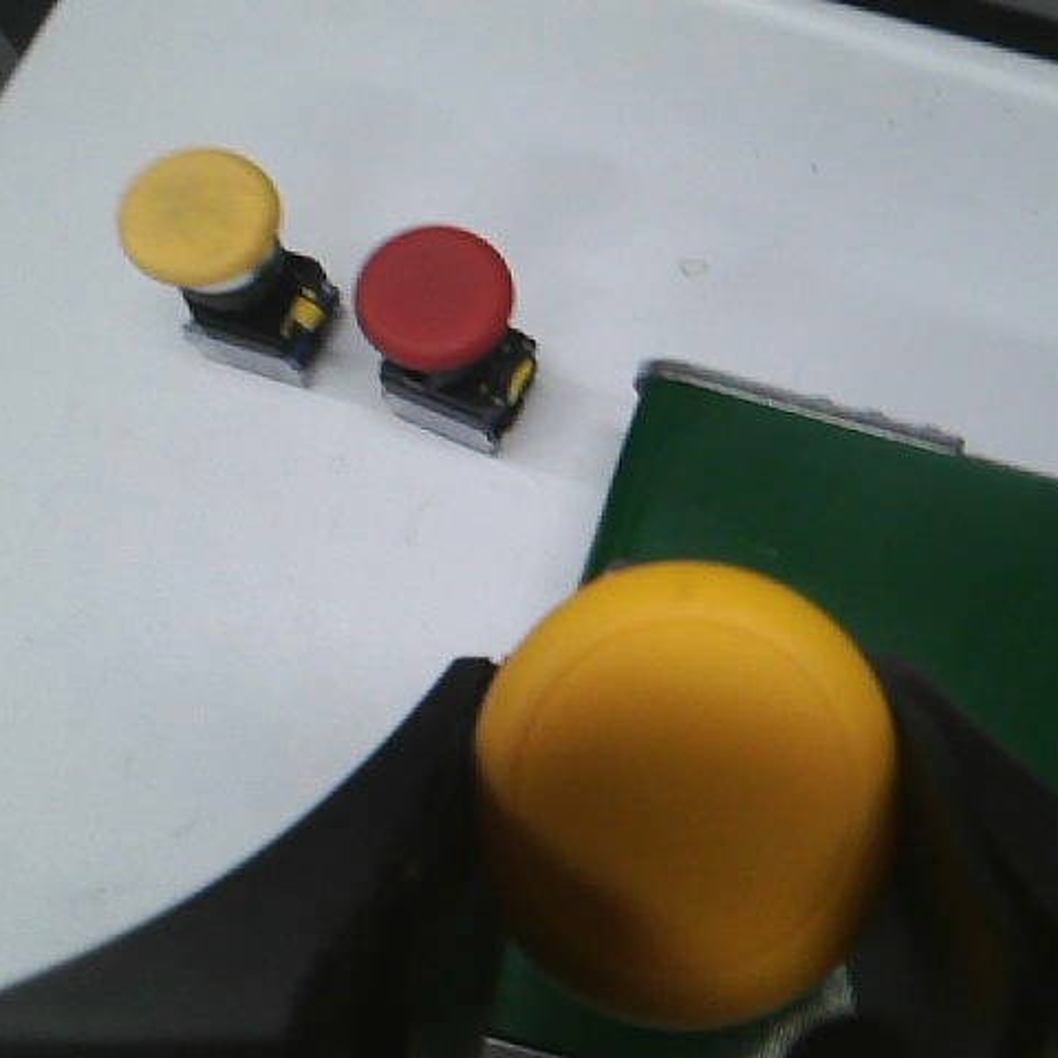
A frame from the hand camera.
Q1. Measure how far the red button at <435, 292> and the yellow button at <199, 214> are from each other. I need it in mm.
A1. I get 59 mm.

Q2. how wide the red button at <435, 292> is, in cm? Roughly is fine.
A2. Somewhere near 4 cm.

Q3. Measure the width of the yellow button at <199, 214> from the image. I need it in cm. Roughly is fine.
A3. Maybe 4 cm.

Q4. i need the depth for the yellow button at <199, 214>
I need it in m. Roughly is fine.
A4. Looks like 0.26 m.

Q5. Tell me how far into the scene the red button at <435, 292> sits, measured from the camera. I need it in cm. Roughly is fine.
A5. 26 cm or so.

